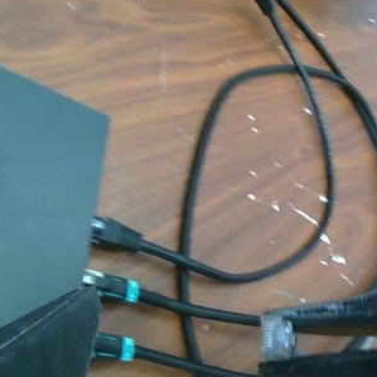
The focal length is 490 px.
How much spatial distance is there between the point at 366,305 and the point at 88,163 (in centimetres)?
15.5

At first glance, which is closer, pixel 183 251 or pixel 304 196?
pixel 183 251

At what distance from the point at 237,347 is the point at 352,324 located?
0.529ft

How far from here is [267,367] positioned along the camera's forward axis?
0.555 ft

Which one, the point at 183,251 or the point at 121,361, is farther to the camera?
the point at 183,251

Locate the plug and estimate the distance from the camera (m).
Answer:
(279,335), 0.162 m

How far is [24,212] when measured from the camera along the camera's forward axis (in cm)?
22.7

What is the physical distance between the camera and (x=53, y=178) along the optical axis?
9.46 inches

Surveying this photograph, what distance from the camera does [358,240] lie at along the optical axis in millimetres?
431

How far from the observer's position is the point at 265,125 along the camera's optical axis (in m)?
0.395

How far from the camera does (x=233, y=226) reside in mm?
338

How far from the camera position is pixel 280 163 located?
0.392 m

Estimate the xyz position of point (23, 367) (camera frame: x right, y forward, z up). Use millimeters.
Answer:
(-34, 105, -37)

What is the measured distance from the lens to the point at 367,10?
1.966 ft

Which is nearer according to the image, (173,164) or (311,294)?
(173,164)

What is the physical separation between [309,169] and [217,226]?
0.127 meters

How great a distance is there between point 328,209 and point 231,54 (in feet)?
0.495

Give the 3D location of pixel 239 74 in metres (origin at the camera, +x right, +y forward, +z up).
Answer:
(0.040, 0.389, 0.089)
